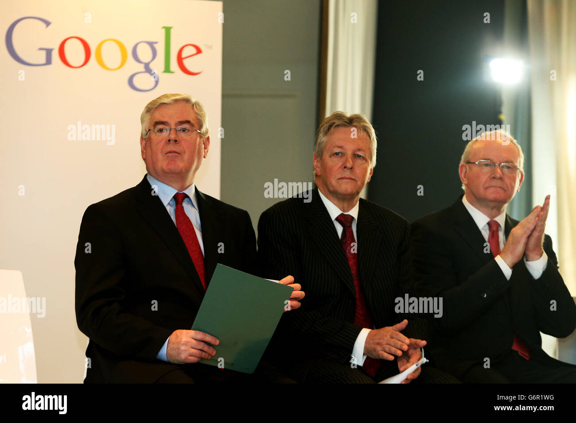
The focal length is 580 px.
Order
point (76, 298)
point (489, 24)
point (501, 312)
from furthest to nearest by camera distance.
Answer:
1. point (489, 24)
2. point (501, 312)
3. point (76, 298)

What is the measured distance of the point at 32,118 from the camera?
321 centimetres

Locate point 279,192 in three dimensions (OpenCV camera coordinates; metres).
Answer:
(-0.06, -0.15, 4.56)

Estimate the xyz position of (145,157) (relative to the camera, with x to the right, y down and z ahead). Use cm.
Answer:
(-67, -25, 272)

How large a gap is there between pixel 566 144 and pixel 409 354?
89.4 inches

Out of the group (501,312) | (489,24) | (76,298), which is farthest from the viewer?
(489,24)

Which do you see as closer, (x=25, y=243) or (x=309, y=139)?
(x=25, y=243)

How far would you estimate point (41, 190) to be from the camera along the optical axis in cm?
321

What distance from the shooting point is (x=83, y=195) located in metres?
3.26

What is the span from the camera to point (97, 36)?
3.29 m

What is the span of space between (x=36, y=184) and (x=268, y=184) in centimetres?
174

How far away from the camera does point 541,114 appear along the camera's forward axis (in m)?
4.00

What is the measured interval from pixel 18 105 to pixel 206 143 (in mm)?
1161

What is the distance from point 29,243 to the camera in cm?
318

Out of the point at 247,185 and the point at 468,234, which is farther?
the point at 247,185

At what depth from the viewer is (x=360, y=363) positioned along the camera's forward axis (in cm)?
251

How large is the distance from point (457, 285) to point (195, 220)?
1397 millimetres

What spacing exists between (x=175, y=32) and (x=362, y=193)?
179 cm

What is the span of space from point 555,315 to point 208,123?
2.04 metres

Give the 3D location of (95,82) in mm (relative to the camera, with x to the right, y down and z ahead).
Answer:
(-1093, -731, 3285)

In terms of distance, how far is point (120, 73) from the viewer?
3.31 meters

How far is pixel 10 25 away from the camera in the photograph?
10.4 ft

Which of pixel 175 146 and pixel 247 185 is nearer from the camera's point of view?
pixel 175 146
